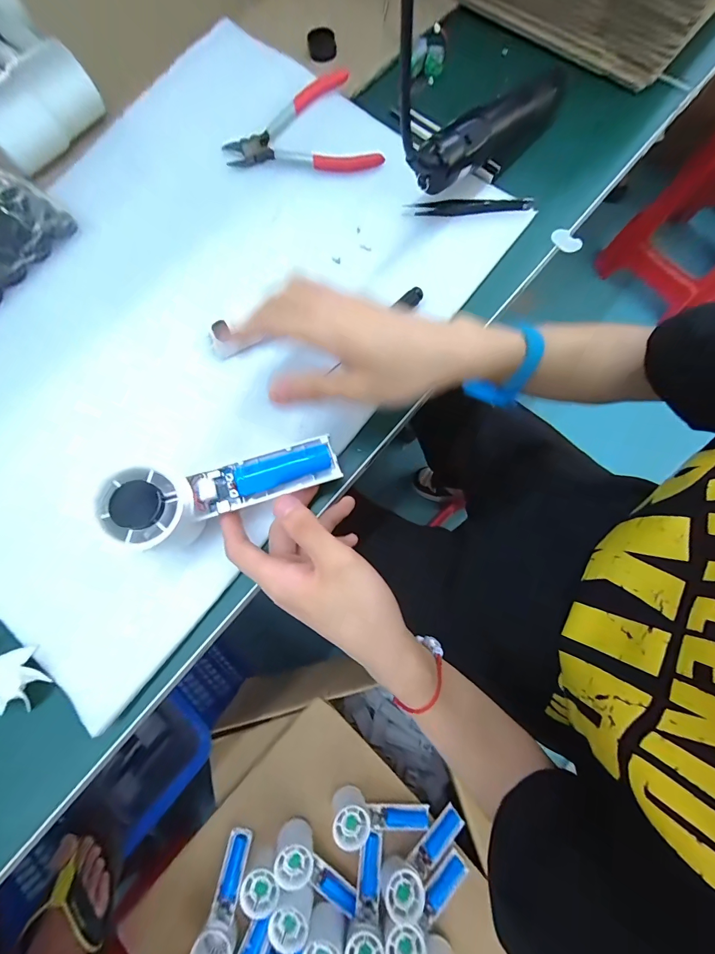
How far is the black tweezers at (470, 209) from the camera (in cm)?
33.1
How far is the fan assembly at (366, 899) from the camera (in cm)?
54.5
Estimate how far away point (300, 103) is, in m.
0.351
